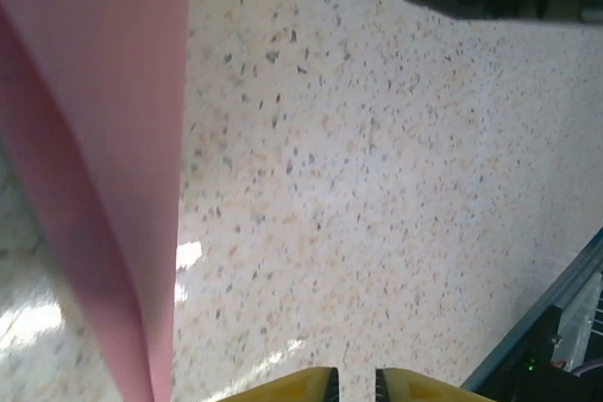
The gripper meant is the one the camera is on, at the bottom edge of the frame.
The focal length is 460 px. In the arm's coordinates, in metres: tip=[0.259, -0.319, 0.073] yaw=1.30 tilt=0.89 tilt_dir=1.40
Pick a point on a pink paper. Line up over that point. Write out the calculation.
Pink paper: at (80, 17)
Going straight down, the gripper lands at: (185, 286)
Error right in the picture ≈ -0.014 m
Error up in the picture ≈ 0.070 m
Picture right, in the arm's axes = (cos(yaw), sin(yaw)) = (cos(1.30), sin(1.30)) = (0.267, 0.964)
Picture up, in the arm's axes = (-sin(yaw), cos(yaw)) = (-0.964, 0.267)
Move = error right × picture right + error up × picture up = -0.014 × (0.267, 0.964) + 0.070 × (-0.964, 0.267) = (-0.071, 0.005) m
New position = tip + move = (0.259, -0.319) + (-0.071, 0.005) = (0.188, -0.314) m
Distance to move = √((-0.071)² + 0.005²) = 0.071 m
Already lined up (within 0.02 m)? 0.071 ≥ 0.02, so no
